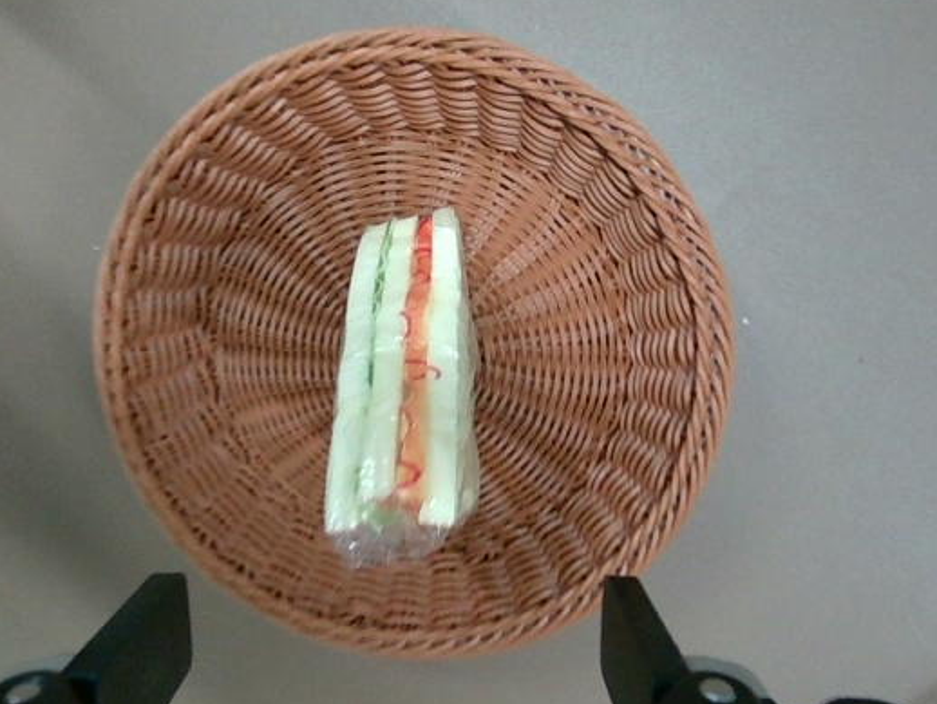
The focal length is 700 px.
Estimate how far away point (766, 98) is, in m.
0.33
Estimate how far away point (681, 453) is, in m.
0.31
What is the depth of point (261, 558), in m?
0.36
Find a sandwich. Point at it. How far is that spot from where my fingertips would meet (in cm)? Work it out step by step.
Where the fingertips would meet: at (401, 585), depth ~ 16.3 cm
Sandwich: at (402, 391), depth ~ 27.4 cm
Ahead = object depth - fingertip depth = 27.4 - 16.3 = 11.1 cm
Right of the fingertips ~ -0.8 cm
Down from the fingertips ~ -4.0 cm
Distance = sqrt(ahead**2 + right**2 + down**2) = sqrt(11.1**2 + (-0.8)**2 + (-4.0)**2) = 11.8 cm
